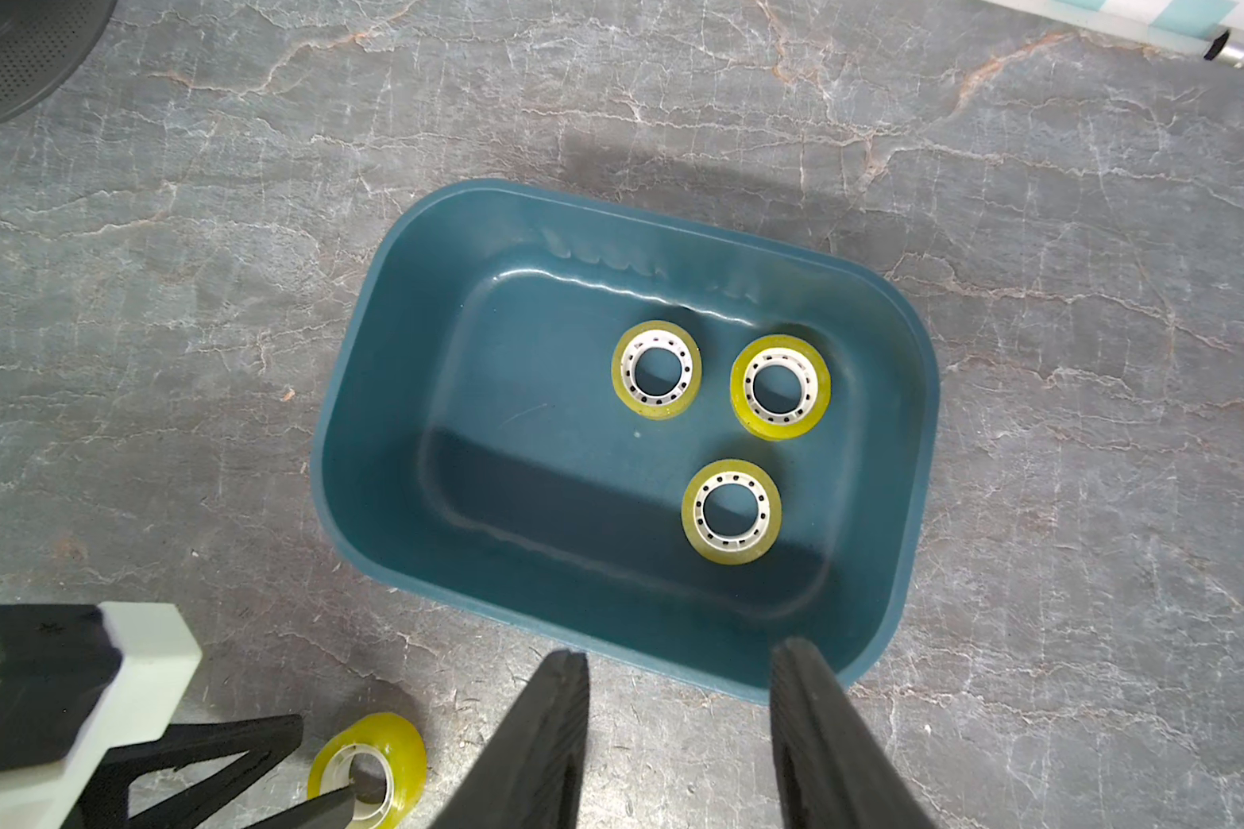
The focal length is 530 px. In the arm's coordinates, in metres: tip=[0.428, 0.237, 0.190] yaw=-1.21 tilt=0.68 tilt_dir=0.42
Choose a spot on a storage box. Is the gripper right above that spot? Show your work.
Storage box: at (507, 436)
Spot straight below the gripper: (699, 579)
Offset right in the image ≈ -0.102 m
Offset up in the image ≈ 0.066 m
Image right, in the arm's axes = (cos(yaw), sin(yaw)) = (cos(-1.21), sin(-1.21)) = (0.353, -0.936)
Image up, in the arm's axes = (-sin(yaw), cos(yaw)) = (0.936, 0.353)
Move = offset right * image right + offset up * image up = -0.102 * (0.353, -0.936) + 0.066 * (0.936, 0.353) = (0.026, 0.119) m
Goal = tip + move = (0.428, 0.237) + (0.026, 0.119) = (0.454, 0.356) m
Length of the move = sqrt(0.026^2 + 0.119^2) = 0.122 m
Lined up (within 0.02 m)? 0.122 >= 0.02, so no
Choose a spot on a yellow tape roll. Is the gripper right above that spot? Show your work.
Yellow tape roll: at (390, 742)
Spot straight below the gripper: (699, 579)
Offset right in the image ≈ -0.147 m
Offset up in the image ≈ -0.071 m
Image right, in the arm's axes = (cos(yaw), sin(yaw)) = (cos(-1.21), sin(-1.21)) = (0.353, -0.936)
Image up, in the arm's axes = (-sin(yaw), cos(yaw)) = (0.936, 0.353)
Move = offset right * image right + offset up * image up = -0.147 * (0.353, -0.936) + (-0.071) * (0.936, 0.353) = (-0.118, 0.113) m
Goal = tip + move = (0.428, 0.237) + (-0.118, 0.113) = (0.310, 0.350) m
Length of the move = sqrt((-0.118)^2 + 0.113^2) = 0.163 m
Lined up (within 0.02 m)? 0.163 >= 0.02, so no
